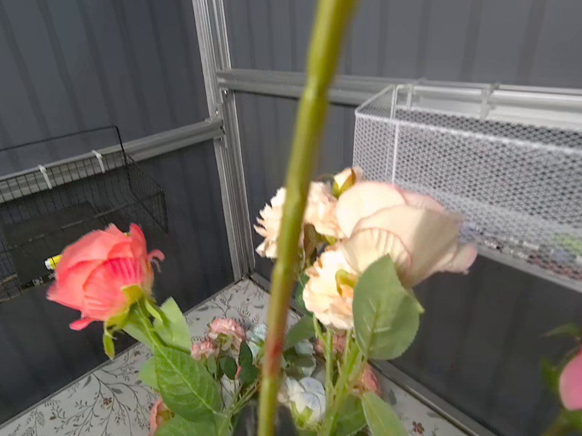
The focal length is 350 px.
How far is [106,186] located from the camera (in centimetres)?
63.5

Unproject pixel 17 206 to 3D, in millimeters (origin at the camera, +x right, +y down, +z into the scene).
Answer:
(-451, -17, 542)

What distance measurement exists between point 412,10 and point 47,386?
0.884m

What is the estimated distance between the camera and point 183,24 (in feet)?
2.191

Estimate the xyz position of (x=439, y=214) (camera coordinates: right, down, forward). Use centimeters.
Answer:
(7.7, -0.2, 19.0)

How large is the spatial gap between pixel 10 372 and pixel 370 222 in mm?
763

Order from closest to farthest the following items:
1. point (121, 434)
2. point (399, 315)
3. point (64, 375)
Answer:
point (399, 315), point (121, 434), point (64, 375)

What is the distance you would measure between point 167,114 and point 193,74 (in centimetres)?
9.5

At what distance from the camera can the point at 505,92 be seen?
1.243 feet

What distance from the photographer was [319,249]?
25.5 cm

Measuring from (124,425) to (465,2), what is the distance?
0.748 m

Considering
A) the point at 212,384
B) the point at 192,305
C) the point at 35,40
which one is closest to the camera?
the point at 212,384

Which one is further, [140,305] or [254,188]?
[254,188]

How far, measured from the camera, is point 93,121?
1.974 ft

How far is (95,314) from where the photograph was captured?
0.227m

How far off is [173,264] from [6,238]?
33.3cm

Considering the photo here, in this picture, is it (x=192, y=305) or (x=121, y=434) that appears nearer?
(x=121, y=434)

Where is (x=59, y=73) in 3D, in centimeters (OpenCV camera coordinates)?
(-37.9, -22.0, 54.8)

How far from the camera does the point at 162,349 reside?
0.769 feet

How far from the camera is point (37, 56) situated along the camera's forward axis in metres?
0.522

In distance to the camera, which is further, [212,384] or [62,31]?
[62,31]

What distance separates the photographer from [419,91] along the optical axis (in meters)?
0.435

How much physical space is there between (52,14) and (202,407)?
0.595m
